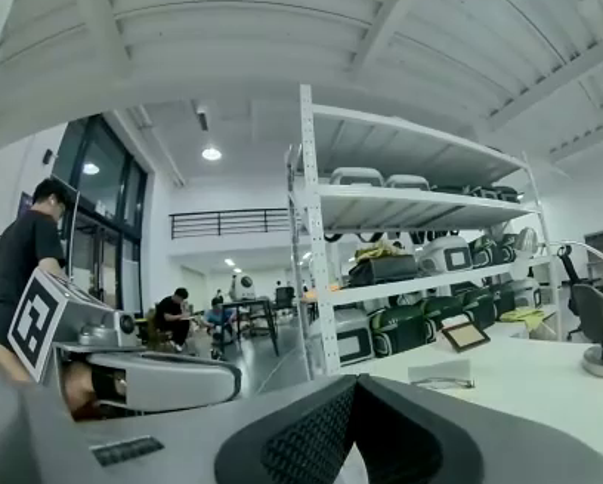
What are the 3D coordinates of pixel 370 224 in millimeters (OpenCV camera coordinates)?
(472, -129, 1503)

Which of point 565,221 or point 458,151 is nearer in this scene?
point 458,151

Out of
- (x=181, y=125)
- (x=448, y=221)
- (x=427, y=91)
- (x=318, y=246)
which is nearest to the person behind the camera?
(x=318, y=246)

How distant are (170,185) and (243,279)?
5.481 metres

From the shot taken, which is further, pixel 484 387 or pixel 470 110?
pixel 470 110

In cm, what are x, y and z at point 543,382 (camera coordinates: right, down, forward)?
(51.9, 31.7, 25.4)

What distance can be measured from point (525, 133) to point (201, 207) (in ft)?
25.942

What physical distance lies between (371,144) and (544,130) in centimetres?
341.6

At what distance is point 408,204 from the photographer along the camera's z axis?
1146mm

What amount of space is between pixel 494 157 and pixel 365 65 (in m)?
1.277

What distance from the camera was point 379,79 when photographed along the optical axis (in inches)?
73.12

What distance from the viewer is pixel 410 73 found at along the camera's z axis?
1.738 m

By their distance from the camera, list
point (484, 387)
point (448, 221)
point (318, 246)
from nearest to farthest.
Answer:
point (484, 387), point (318, 246), point (448, 221)

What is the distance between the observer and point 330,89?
1.835 meters

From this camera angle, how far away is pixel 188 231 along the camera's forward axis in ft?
22.198

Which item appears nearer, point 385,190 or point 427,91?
point 385,190

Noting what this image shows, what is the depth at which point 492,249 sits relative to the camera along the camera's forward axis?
46.87 inches

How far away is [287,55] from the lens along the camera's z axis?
1.680 meters

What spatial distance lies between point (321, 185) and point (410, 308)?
2.601 ft

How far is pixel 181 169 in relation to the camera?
6.769 meters

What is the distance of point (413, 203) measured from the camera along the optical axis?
1.117 meters

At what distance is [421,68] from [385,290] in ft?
7.225

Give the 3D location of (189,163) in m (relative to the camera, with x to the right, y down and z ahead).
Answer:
(-3.373, -2.310, 6.543)
